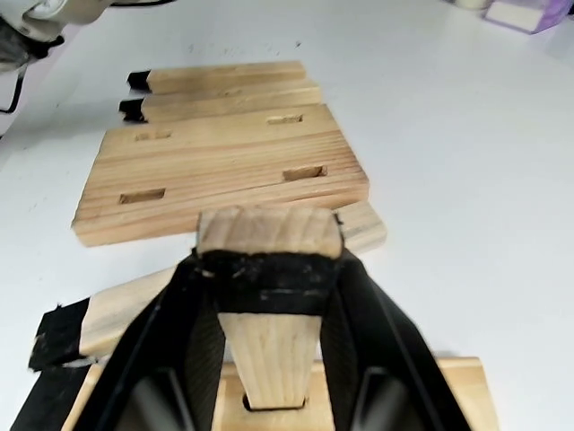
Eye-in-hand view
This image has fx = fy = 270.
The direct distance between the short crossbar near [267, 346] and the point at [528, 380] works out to 165 millimetres.
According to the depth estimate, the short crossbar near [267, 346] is 89 millimetres from the camera.
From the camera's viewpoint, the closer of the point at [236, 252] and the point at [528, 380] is the point at [236, 252].
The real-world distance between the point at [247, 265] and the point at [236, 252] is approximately 4 millimetres.
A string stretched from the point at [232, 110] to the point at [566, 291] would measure 330 millimetres.
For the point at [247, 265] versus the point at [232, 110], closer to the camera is the point at [247, 265].
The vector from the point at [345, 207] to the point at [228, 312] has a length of 168 millimetres.
